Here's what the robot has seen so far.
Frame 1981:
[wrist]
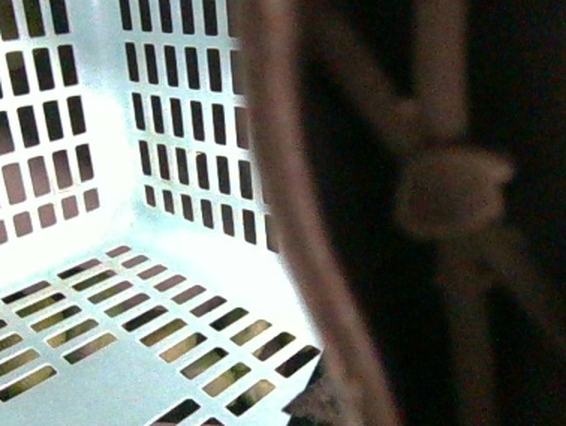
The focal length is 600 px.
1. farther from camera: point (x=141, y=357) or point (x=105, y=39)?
Point (x=105, y=39), by depth.
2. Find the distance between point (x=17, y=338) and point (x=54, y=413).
approx 128 mm
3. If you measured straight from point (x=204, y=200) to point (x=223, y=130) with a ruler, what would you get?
About 61 mm.
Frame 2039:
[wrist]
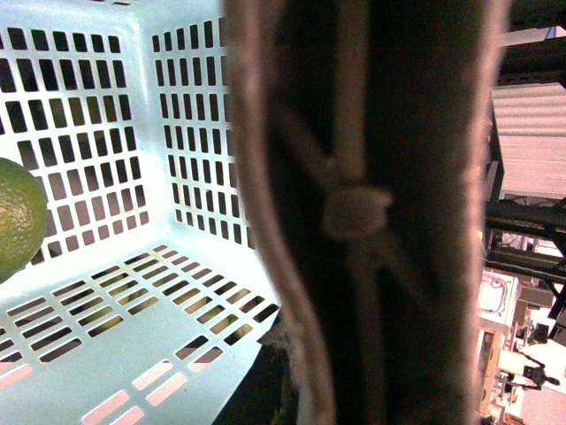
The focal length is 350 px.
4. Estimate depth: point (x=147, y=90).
It's about 297 mm away.
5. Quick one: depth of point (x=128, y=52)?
Depth: 280 mm.
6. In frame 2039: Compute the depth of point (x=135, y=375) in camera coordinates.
208 mm.
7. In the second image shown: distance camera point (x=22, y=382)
Roughly 203 mm.
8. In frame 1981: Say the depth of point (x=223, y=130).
Around 292 mm.
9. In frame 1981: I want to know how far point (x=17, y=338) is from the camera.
Around 352 mm.
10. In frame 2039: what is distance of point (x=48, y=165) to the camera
Its depth is about 268 mm.
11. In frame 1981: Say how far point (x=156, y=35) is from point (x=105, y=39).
Around 34 mm.
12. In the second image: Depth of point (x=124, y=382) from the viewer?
About 204 mm from the camera.
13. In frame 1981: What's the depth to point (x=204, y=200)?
341 mm from the camera.
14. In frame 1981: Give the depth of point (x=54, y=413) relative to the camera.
Approximately 240 mm.
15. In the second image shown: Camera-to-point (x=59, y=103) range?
I'd estimate 256 mm.
